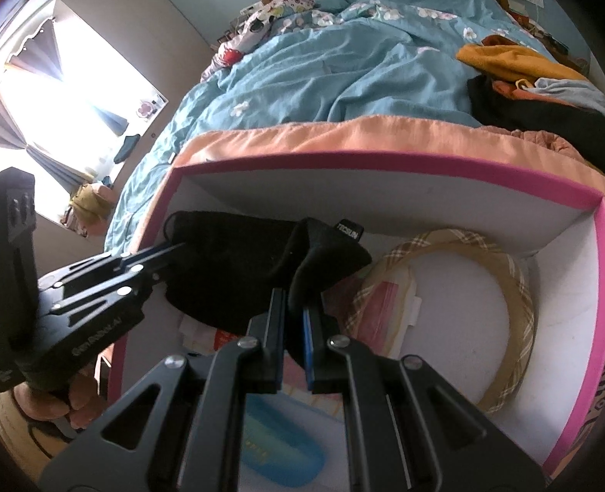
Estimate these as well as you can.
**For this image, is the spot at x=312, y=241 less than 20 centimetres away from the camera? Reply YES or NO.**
YES

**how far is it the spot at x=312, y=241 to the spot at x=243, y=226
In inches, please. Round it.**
2 inches

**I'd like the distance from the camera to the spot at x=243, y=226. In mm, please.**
165 millimetres

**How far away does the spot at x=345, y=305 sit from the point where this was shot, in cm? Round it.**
16 centimetres

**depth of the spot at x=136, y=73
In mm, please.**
1281 millimetres

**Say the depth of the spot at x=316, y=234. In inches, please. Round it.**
5 inches

